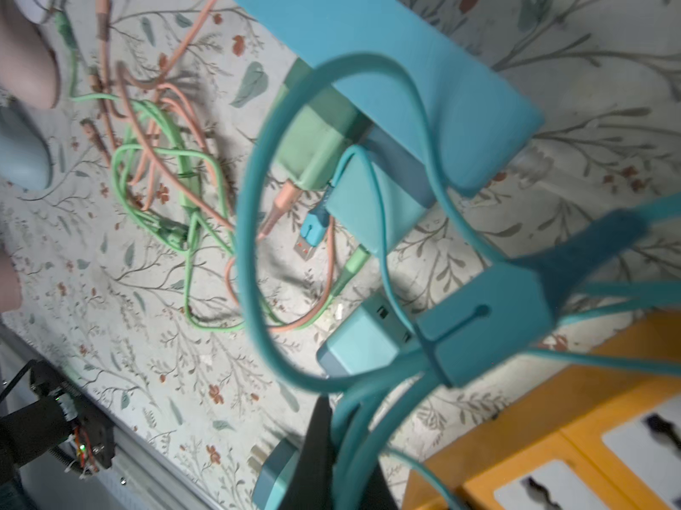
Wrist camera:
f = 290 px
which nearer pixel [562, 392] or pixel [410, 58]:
pixel [410, 58]
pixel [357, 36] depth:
10 cm
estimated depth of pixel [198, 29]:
19 cm
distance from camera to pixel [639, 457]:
10 cm
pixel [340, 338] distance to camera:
15 cm
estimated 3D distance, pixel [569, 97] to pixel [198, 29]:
22 cm
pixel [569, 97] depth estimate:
11 cm
